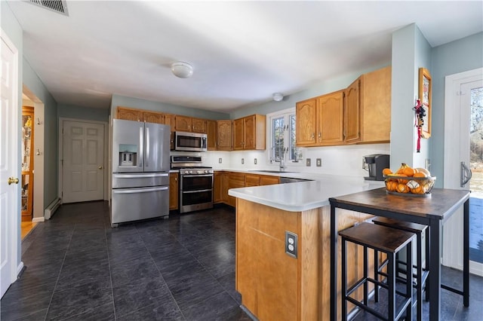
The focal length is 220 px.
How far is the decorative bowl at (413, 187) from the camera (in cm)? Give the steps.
Edge pixels: (385, 185), (433, 186)
True span ≈ 31.6 cm
Apparent span = sqrt((433 - 385)^2 + (186 - 185)^2) = 48 px
Depth = focal length * true span / apparent span = 220 * 31.6 / 48 = 144.8 cm
